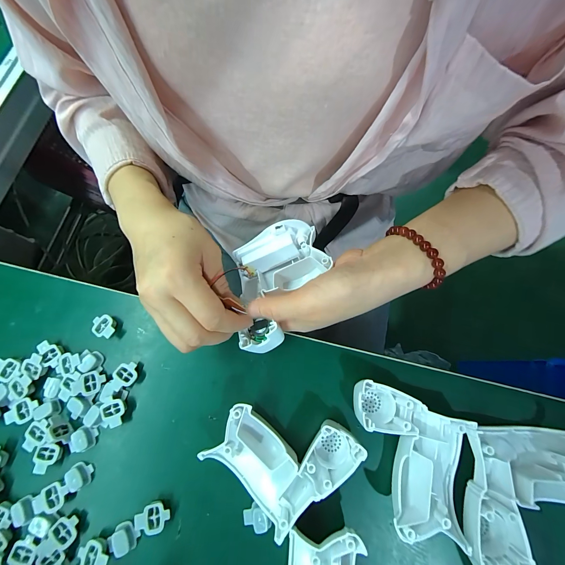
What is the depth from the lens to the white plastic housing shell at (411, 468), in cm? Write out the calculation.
Opposite edges: (358, 382), (470, 554)
Actual size parallel to the image plane ≈ 17.0 cm
Size in the image = √((470 − 358)² + (554 − 382)²) = 205 px
Focal length ≈ 270 px
Depth = focal length × actual size / size in the image = 270 × 17.0 / 205 = 22.4 cm
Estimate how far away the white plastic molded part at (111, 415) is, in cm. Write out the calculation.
Opposite edges: (112, 399), (112, 428)
Actual size parallel to the image plane ≈ 2.7 cm
Size in the image = 428 − 399 = 29 px
Depth = focal length × actual size / size in the image = 270 × 2.7 / 29 = 25.1 cm
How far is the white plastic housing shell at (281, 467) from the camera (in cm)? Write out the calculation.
Opposite edges: (232, 406), (323, 498)
Actual size parallel to the image plane ≈ 11.1 cm
Size in the image = √((323 − 232)² + (498 − 406)²) = 129 px
Depth = focal length × actual size / size in the image = 270 × 11.1 / 129 = 23.2 cm
